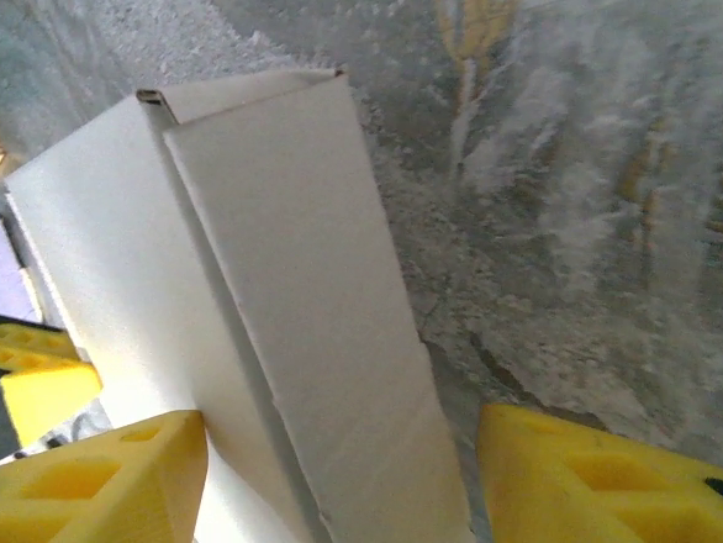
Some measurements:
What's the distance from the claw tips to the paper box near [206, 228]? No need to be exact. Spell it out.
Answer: Fifty millimetres
